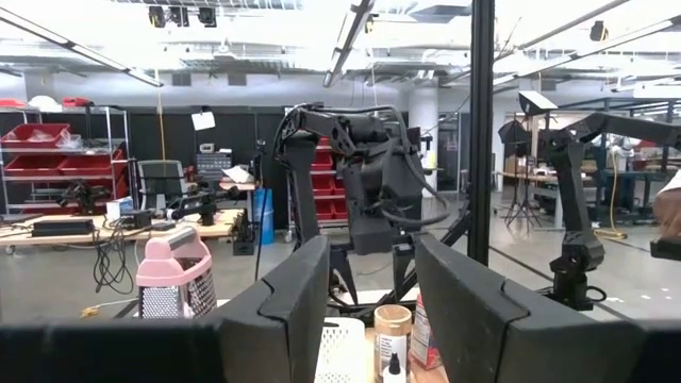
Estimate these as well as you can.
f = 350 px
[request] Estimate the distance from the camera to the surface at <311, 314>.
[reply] approx. 0.08 m
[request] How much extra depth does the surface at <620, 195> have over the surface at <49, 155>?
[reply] approx. 0.86 m
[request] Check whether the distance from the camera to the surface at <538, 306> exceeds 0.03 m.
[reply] yep
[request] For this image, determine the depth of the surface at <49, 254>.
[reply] approx. 3.82 m
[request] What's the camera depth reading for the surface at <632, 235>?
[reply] approx. 4.59 m
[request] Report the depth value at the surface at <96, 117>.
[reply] approx. 4.42 m
